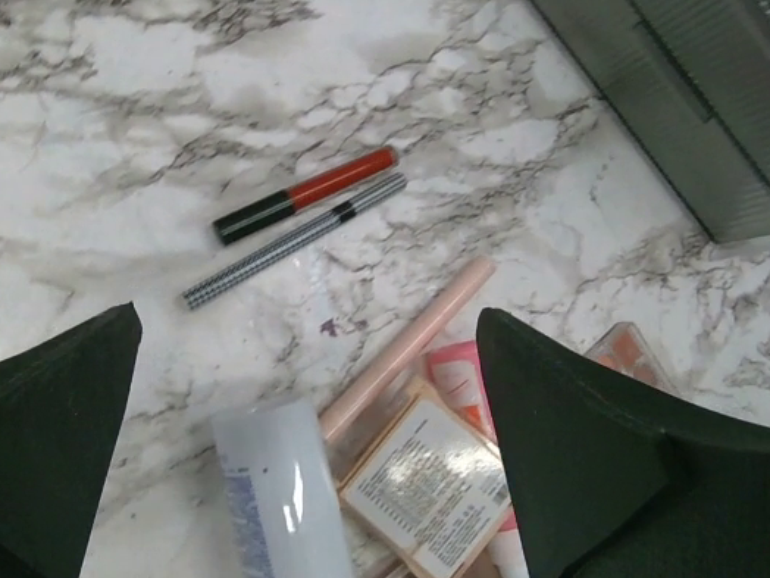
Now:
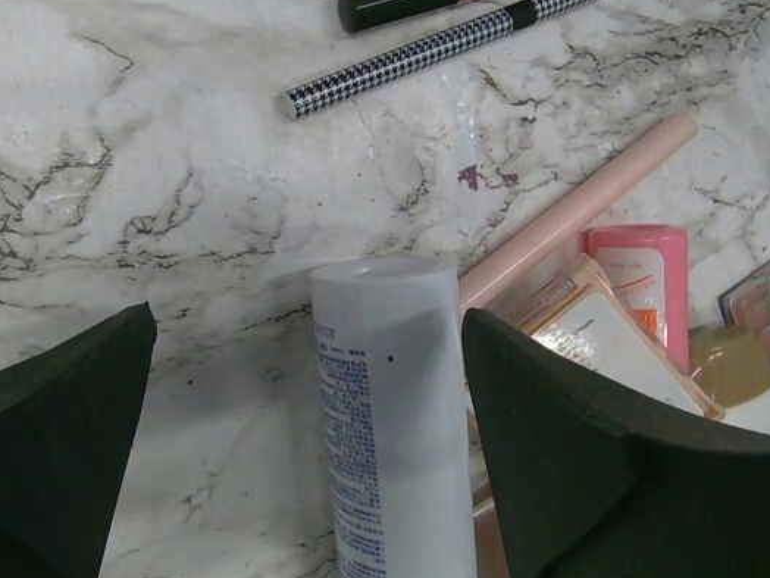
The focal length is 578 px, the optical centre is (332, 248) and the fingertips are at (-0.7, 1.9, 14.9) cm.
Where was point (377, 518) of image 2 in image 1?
out of view
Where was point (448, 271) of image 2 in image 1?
[305, 400]
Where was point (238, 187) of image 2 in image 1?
[156, 364]
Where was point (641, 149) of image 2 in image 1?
[456, 286]
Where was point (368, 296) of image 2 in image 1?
[247, 427]
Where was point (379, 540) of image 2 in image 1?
out of view
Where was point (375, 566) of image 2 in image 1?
out of view
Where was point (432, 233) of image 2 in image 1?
[307, 373]
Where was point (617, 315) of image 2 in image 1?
[444, 414]
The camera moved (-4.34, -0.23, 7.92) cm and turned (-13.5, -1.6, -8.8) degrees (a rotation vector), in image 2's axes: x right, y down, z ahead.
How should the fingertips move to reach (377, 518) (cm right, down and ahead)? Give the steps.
Match in image 1: out of view, so can't triangulate
Estimated depth: about 16.4 cm
Right of the camera = (x - centre x) * depth / focal length = (377 - 332) * 16.4 / 578 = 1.3 cm
Down from the camera = (y - centre y) * depth / focal length = (518 - 248) * 16.4 / 578 = 7.7 cm
From the fingertips = (right, down, depth) - fingertips = (1.3, 7.7, 16.4) - (-0.7, 1.9, 14.9) = (2.0, 5.8, 1.5) cm
Is that point where the fingertips would close? no
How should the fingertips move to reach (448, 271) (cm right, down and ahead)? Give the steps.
Match in image 1: (305, 400)
Lens distortion: small
Corrected for the turn = (305, 400) rotated by (13.5, 1.6, 8.8) degrees = (310, 256)
Shift in x = 310 - 448 = -138 px
Pixels from centre = 310 - 332 = -22 px
Depth = (focal length * move right - pixels from centre * move ahead) / shift = (578 * (-4.34) - (-22) * 7.92) / (-138) = (-2508.52 - (-174.24)) / (-138) = -2334.28 / (-138) = 16.9 cm
Right of the camera = (x - centre x) * depth / focal length = (448 - 332) * 16.9 / 578 = 3.4 cm
Down from the camera = (y - centre y) * depth / focal length = (271 - 248) * 16.9 / 578 = 0.7 cm
From the fingertips = (right, down, depth) - fingertips = (3.4, 0.7, 16.9) - (-0.7, 1.9, 14.9) = (4.1, -1.2, 2.0) cm
Is that point where the fingertips would close? no
